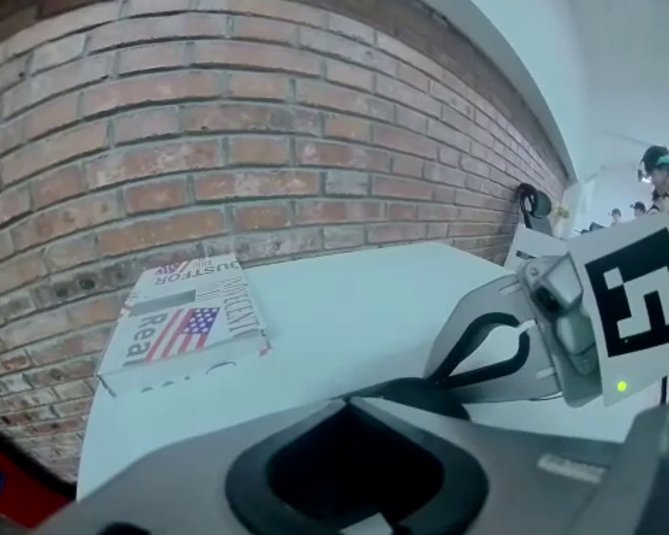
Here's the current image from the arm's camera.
<question>Calculate the distance from the spot at pixel (243, 280) to the spot at pixel (344, 295). I need it in mm.</question>
<answer>around 149 mm</answer>
<question>checking depth order, the spot at pixel (294, 334) or the spot at pixel (392, 171) nearer the camera?</question>
<answer>the spot at pixel (294, 334)</answer>
<question>Give the depth of the spot at pixel (344, 295) relative to the camera. I need it in mm.</question>
<answer>around 325 mm</answer>
<question>What's farther from the viewpoint: the spot at pixel (243, 280) or the spot at pixel (432, 182)?</question>
<answer>the spot at pixel (432, 182)</answer>
<question>depth from camera for the spot at pixel (185, 168)
I need it in mm.</question>
<answer>around 305 mm</answer>
